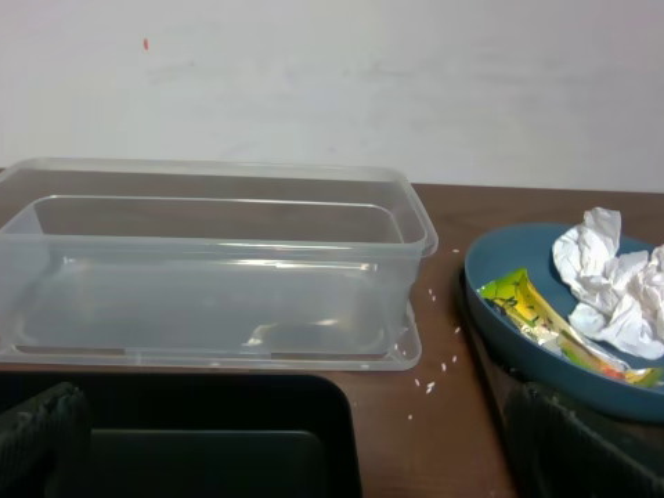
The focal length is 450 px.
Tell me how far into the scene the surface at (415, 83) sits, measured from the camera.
I'd estimate 55.2 cm.

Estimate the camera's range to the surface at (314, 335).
Maybe 32.0 cm.

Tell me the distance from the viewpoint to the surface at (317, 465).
About 25.8 cm from the camera.

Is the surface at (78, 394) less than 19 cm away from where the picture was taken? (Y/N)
Y

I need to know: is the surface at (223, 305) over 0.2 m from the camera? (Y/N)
Y

